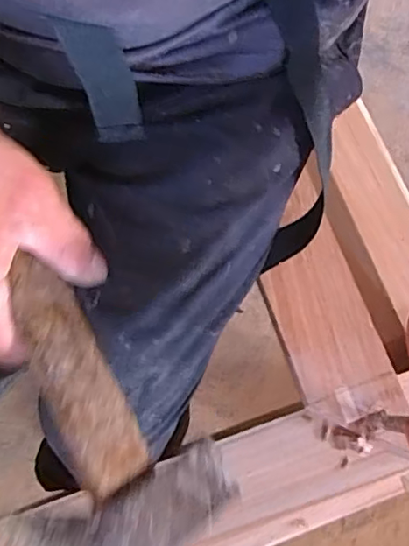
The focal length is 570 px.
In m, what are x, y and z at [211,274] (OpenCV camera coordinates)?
(0.005, 0.001, 0.389)

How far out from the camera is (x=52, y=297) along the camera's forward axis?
0.276m

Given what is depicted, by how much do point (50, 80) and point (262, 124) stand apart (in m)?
0.146

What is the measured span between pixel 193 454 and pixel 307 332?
0.194 meters

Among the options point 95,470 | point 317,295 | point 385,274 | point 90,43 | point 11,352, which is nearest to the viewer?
point 95,470

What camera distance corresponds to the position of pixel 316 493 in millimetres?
421

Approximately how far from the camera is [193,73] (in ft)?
1.179

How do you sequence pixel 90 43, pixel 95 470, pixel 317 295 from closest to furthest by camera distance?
pixel 95 470
pixel 90 43
pixel 317 295

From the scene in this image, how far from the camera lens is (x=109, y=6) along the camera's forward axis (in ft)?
0.936

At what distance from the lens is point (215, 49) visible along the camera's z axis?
356mm

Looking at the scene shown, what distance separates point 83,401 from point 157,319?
5.38 inches

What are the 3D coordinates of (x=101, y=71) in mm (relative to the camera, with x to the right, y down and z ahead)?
(-62, -122, 345)

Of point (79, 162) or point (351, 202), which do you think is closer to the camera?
point (79, 162)

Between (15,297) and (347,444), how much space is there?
27.9cm

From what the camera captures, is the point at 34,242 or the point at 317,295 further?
the point at 317,295

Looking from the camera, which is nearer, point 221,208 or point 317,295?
point 221,208

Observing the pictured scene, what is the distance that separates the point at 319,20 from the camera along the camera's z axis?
1.186ft

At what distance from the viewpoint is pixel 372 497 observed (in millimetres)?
478

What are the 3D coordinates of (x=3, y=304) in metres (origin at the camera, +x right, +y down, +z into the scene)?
(-0.090, 0.014, 0.262)

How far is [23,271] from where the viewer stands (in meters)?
0.279

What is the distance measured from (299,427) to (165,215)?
19.7cm

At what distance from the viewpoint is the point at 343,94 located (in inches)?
15.72
